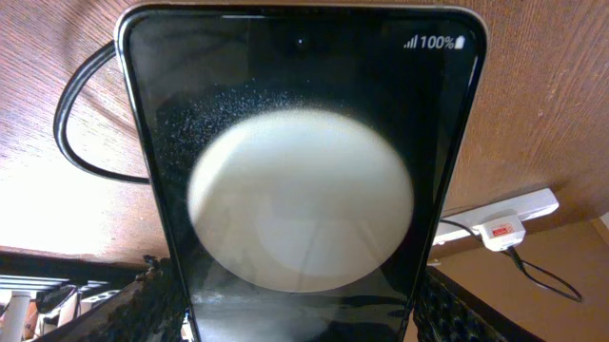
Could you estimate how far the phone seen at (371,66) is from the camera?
0.059 m
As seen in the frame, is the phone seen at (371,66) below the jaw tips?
no
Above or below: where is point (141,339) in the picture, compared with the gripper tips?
below
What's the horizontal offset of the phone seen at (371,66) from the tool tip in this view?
right 0.014 m
